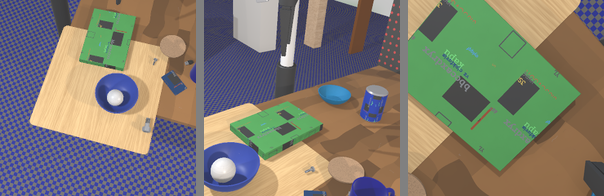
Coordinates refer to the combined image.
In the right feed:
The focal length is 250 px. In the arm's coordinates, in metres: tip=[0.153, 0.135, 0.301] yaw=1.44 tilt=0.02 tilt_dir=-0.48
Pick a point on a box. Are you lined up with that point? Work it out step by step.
Box: pixel (481, 79)
Spot straight below the gripper: (486, 85)
Error right in the picture ≈ -0.008 m
Error up in the picture ≈ 0.009 m
Picture right, in the arm's axes = (cos(yaw), sin(yaw)) = (cos(1.44), sin(1.44)) = (0.130, 0.991)
Picture up, in the arm's axes = (-sin(yaw), cos(yaw)) = (-0.991, 0.130)
Move = error right · picture right + error up · picture up = -0.008 · (0.130, 0.991) + 0.009 · (-0.991, 0.130) = (-0.010, -0.007) m
New position = tip + move = (0.153, 0.135) + (-0.010, -0.007) = (0.143, 0.128) m
Distance to move = √((-0.010)² + (-0.007)²) = 0.012 m
Lined up (within 0.02 m)? 0.012 < 0.02, so yes
